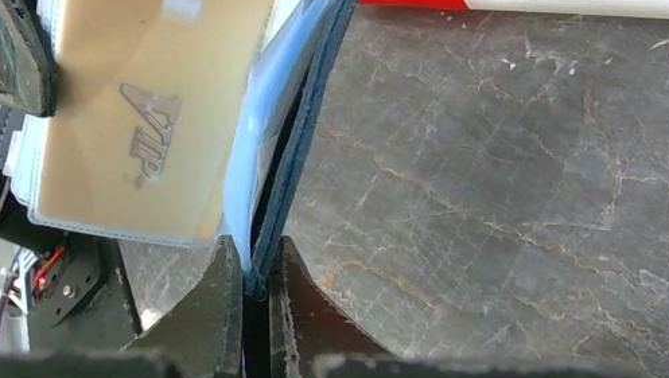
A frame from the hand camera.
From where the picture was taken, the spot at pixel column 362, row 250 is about thirty-two centimetres away.
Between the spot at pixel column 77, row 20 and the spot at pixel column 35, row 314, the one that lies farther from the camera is the spot at pixel column 35, row 314.
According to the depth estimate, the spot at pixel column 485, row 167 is thirty centimetres from the camera.
